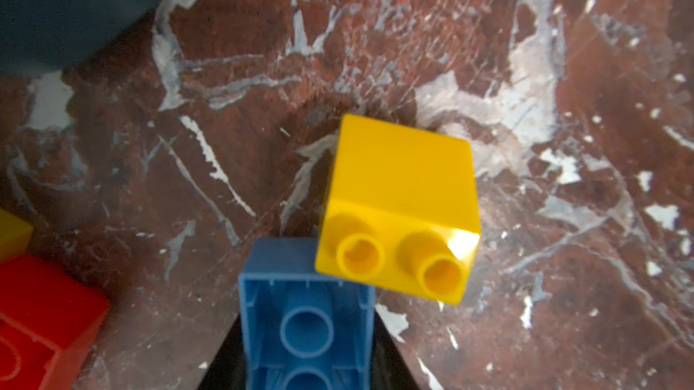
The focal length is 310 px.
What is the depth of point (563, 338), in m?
0.095
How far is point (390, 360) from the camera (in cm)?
7.2
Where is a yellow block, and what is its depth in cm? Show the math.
Location: (400, 220)
Endpoints: (329, 193), (479, 226)
Apparent size = sqrt((479 - 329)^2 + (226 - 193)^2) = 154 px
Physical size ≈ 3.1 cm
Distance from the camera = focal length * physical size / apparent size = 310 * 3.1 / 154 = 6.2 cm
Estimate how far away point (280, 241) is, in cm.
8.9
